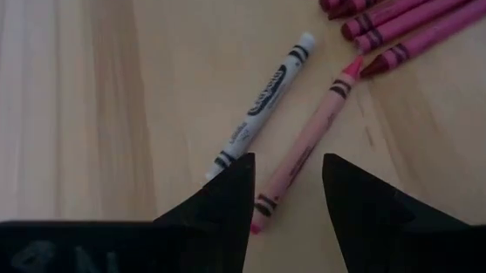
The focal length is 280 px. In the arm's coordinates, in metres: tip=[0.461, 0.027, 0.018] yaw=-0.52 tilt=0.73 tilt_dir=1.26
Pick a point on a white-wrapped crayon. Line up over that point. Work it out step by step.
White-wrapped crayon: pixel (260, 102)
Where the gripper would land: (295, 173)
Gap right in the image: about -0.015 m
Gap up in the image: about 0.032 m
Image right, in the arm's axes = (cos(yaw), sin(yaw)) = (cos(-0.52), sin(-0.52)) = (0.868, -0.497)
Image up, in the arm's axes = (-sin(yaw), cos(yaw)) = (0.497, 0.868)
Move = gap right * image right + gap up * image up = -0.015 * (0.868, -0.497) + 0.032 * (0.497, 0.868) = (0.003, 0.035) m
Target = tip + move = (0.461, 0.027) + (0.003, 0.035) = (0.464, 0.062) m
Length of the move = sqrt(0.003^2 + 0.035^2) = 0.035 m
Lined up already (within 0.02 m)? 0.035 >= 0.02, so no
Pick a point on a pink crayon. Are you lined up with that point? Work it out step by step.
Pink crayon: pixel (304, 141)
Where the gripper would land: (295, 173)
Gap right in the image: about 0.004 m
Gap up in the image: about 0.014 m
Image right, in the arm's axes = (cos(yaw), sin(yaw)) = (cos(-0.52), sin(-0.52)) = (0.868, -0.497)
Image up, in the arm's axes = (-sin(yaw), cos(yaw)) = (0.497, 0.868)
Move = gap right * image right + gap up * image up = 0.004 * (0.868, -0.497) + 0.014 * (0.497, 0.868) = (0.010, 0.010) m
Target = tip + move = (0.461, 0.027) + (0.010, 0.010) = (0.471, 0.037) m
Length of the move = sqrt(0.010^2 + 0.010^2) = 0.014 m
Lined up (within 0.02 m)? 0.014 < 0.02, so yes
